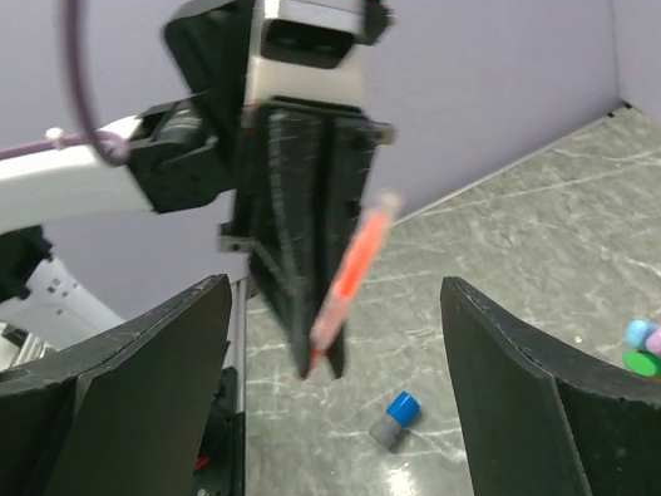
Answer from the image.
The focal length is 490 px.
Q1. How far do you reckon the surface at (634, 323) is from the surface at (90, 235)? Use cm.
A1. roughly 77.2 cm

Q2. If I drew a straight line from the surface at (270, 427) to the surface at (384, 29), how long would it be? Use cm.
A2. roughly 56.0 cm

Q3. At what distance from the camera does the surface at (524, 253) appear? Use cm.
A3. roughly 64.7 cm

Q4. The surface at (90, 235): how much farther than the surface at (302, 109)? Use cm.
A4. roughly 58.2 cm

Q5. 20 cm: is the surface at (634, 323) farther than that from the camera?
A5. yep

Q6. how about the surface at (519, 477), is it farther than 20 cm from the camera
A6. nope

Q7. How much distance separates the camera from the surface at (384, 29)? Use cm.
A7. roughly 22.1 cm

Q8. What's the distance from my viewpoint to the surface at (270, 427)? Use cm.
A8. roughly 65.8 cm

